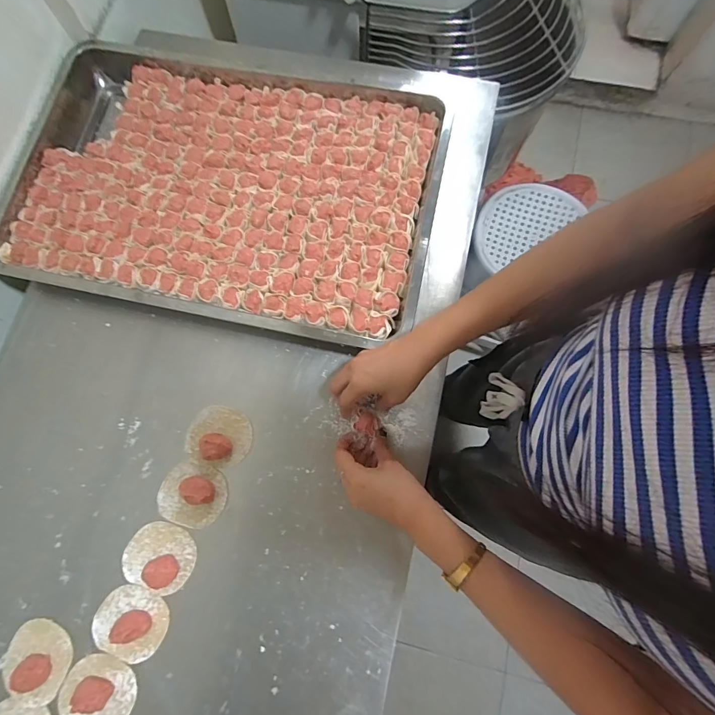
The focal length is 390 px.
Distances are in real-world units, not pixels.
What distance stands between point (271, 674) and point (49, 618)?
275 millimetres

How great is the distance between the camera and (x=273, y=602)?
44.7 centimetres

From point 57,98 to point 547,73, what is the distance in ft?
2.89

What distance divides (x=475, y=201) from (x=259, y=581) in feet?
1.89

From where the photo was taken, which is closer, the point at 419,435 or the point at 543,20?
the point at 419,435

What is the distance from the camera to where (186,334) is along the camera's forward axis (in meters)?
0.53

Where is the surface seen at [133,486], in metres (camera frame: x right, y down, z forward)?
(-0.285, 0.164, 0.478)

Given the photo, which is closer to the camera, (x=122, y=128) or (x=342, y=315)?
(x=342, y=315)

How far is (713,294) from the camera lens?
0.577ft

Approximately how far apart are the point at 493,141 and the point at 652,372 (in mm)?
891

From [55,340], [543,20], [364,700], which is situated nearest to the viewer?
[364,700]

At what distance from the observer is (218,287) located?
512 millimetres

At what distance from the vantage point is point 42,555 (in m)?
0.46

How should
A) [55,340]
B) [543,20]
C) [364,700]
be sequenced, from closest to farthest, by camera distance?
[364,700] → [55,340] → [543,20]

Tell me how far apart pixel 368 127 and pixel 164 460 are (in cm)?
53.8

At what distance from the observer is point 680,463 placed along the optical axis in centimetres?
18.0

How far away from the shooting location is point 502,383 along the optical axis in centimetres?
42.2

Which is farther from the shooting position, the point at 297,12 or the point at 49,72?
the point at 297,12

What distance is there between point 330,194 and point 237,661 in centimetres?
59.4

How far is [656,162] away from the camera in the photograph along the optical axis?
4.927 feet

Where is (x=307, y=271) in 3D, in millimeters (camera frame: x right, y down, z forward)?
(-67, -112, 513)

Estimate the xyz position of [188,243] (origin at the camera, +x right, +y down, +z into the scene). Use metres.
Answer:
(-0.233, -0.155, 0.528)

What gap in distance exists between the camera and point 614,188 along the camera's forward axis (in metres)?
1.57
